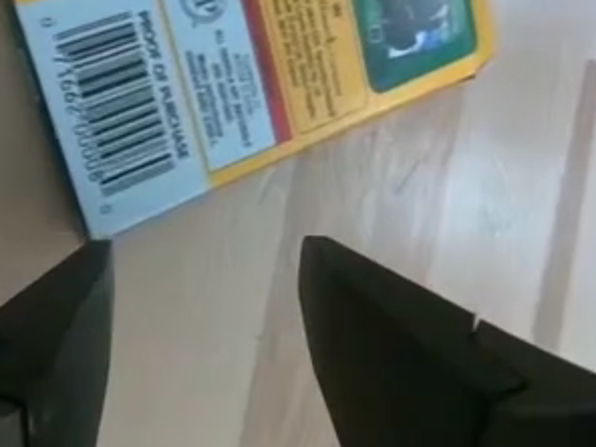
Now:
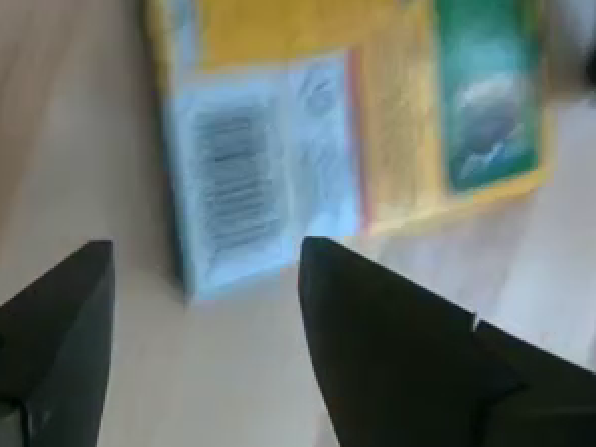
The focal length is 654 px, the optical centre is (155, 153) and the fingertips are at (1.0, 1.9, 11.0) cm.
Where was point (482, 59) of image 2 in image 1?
out of view
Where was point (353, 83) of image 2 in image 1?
out of view
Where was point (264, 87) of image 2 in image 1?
out of view
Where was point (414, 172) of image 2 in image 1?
[329, 75]
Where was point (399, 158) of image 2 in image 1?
[309, 61]
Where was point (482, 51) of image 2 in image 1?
out of view
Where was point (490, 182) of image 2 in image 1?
[420, 74]
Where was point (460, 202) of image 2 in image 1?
[388, 100]
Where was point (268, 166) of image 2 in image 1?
[154, 87]
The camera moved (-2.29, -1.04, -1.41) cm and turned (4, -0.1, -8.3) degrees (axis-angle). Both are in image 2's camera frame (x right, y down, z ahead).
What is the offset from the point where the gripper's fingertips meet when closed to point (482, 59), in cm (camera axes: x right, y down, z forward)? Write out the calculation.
Match in image 1: out of view, so can't triangulate
Depth ≈ 14.8 cm
Right of the camera = (x - centre x) * depth / focal length = (482 - 155) * 14.8 / 654 = 7.4 cm
Down from the camera = (y - centre y) * depth / focal length = (59 - 153) * 14.8 / 654 = -2.1 cm
From the fingertips = (right, down, depth) - fingertips = (7.4, -2.1, 14.8) - (1.0, 1.9, 11.0) = (6.4, -4.0, 3.8) cm
If I closed now, would that point be between the fingertips? no
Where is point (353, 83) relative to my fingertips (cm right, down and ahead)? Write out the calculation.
Match in image 1: out of view, so can't triangulate
Depth ≈ 13.5 cm
Right of the camera = (x - centre x) * depth / focal length = (353 - 155) * 13.5 / 654 = 4.1 cm
Down from the camera = (y - centre y) * depth / focal length = (83 - 153) * 13.5 / 654 = -1.4 cm
From the fingertips = (right, down, depth) - fingertips = (4.1, -1.4, 13.5) - (1.0, 1.9, 11.0) = (3.1, -3.3, 2.5) cm
If I closed now, would that point be between the fingertips? no
